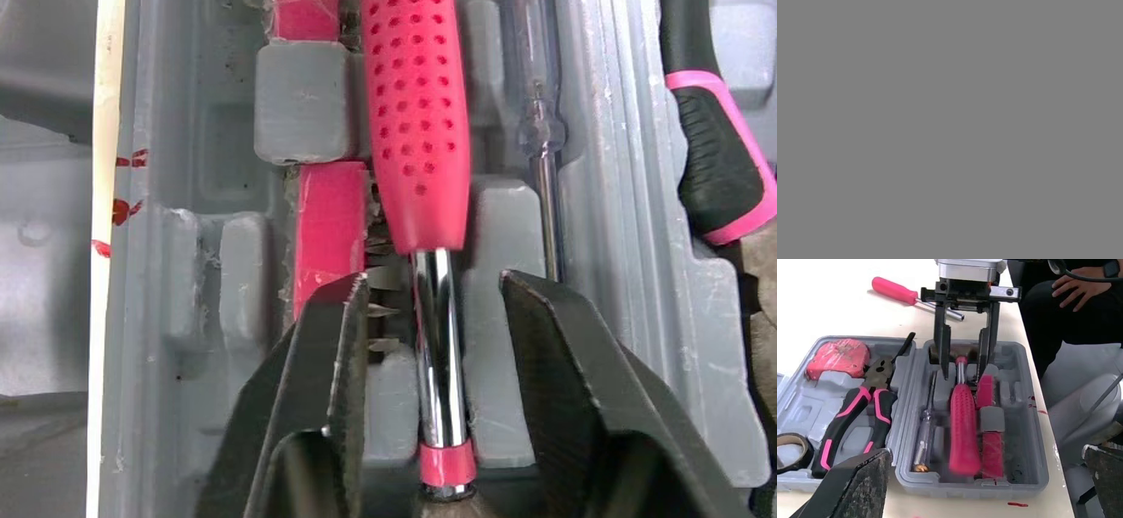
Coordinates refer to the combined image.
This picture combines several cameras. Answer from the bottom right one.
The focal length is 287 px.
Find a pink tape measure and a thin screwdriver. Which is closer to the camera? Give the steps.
Pink tape measure: pixel (839, 357), depth ≈ 30.7 cm
Thin screwdriver: pixel (926, 436), depth ≈ 24.9 cm
Comparison: 24.9 < 30.7
Closer to the camera: thin screwdriver
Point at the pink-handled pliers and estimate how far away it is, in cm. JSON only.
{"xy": [880, 419], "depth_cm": 25.3}
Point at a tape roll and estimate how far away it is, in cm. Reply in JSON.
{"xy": [779, 452], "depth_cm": 22.7}
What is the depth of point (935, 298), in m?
0.247
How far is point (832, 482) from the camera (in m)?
0.069
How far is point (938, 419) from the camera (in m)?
0.267
